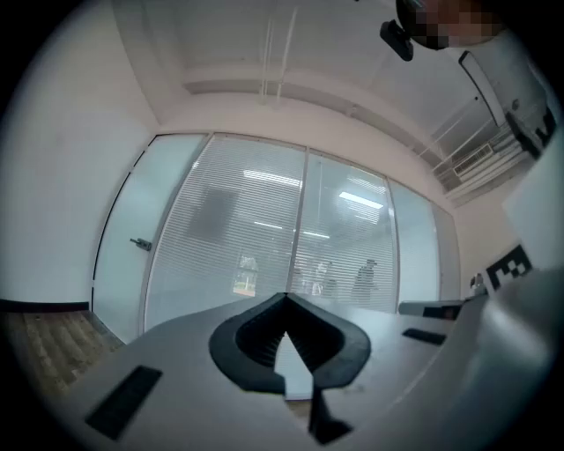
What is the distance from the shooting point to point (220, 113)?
1377mm

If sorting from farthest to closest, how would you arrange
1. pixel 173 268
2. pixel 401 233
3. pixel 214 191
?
pixel 401 233, pixel 214 191, pixel 173 268

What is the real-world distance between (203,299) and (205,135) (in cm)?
166.2

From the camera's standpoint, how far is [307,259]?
1.005m

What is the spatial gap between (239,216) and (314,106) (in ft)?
7.029

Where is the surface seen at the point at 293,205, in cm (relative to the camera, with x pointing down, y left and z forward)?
(-17.1, -8.9, 112.6)

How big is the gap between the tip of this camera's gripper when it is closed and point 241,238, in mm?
939

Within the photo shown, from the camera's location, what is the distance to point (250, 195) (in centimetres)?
110.0

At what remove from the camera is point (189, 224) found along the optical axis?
956 millimetres

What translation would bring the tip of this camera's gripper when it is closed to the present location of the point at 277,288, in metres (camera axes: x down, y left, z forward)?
(0.410, 0.048, 0.811)

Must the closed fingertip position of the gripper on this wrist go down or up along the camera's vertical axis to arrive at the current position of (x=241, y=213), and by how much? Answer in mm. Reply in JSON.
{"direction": "up", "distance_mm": 150}

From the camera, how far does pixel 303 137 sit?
139.3cm

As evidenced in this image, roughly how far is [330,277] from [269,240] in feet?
1.883

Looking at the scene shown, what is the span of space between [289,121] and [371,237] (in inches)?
66.62

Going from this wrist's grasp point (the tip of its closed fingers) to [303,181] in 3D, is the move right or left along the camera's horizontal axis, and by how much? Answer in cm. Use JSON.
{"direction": "right", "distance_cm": 19.0}

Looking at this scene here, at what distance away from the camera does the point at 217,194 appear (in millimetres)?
1062

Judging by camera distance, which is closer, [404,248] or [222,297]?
[222,297]

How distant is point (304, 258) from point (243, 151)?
46.48 inches

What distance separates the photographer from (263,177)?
1.169m

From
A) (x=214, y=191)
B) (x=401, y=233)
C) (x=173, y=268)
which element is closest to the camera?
(x=173, y=268)

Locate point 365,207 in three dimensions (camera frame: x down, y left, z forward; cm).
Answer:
(-18.7, -84.9, 123.3)

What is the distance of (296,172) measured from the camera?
1234mm

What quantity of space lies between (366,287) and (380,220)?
2.309 ft

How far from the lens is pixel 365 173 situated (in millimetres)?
1387

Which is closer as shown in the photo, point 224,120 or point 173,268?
point 173,268

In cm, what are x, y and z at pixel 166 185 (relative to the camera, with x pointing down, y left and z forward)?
(-38.6, 110.7, 101.0)
